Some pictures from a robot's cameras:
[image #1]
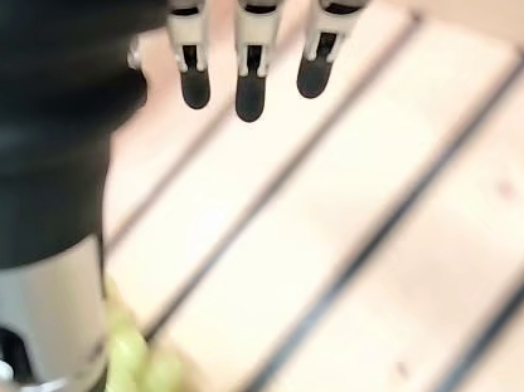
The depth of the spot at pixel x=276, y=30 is 5.2 inches.
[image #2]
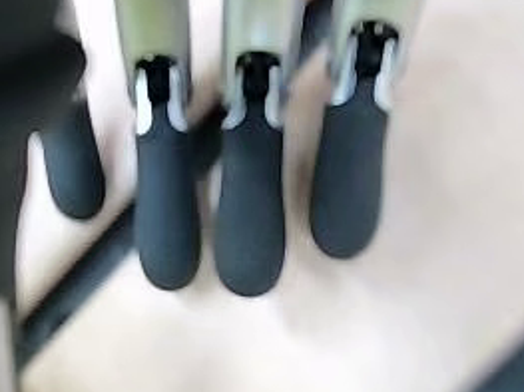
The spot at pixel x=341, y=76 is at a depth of 4.7 inches.
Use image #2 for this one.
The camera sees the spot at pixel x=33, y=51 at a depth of 2.0 inches.
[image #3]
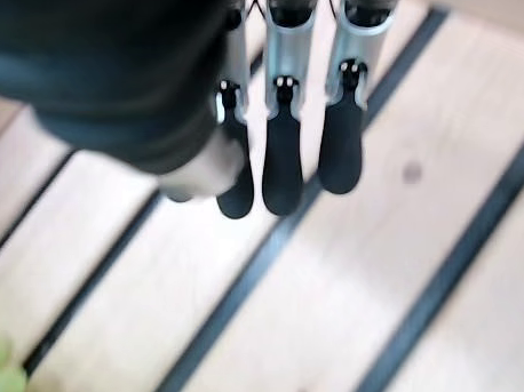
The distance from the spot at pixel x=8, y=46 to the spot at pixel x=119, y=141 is 0.9 inches.
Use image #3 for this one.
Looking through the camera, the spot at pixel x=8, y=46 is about 1.7 inches away.
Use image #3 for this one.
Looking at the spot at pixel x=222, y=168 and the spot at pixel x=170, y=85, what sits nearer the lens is the spot at pixel x=170, y=85.
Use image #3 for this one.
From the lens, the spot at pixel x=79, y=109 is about 2.1 inches away.
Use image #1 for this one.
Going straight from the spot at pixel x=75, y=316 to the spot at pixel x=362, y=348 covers 7.8 inches.
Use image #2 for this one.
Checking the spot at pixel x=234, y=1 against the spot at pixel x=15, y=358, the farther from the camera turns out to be the spot at pixel x=234, y=1.
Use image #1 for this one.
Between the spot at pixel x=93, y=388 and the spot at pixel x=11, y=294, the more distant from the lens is the spot at pixel x=93, y=388.
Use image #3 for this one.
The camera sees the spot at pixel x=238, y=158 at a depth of 4.3 inches.
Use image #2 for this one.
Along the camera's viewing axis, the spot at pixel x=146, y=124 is 4.9 inches out.
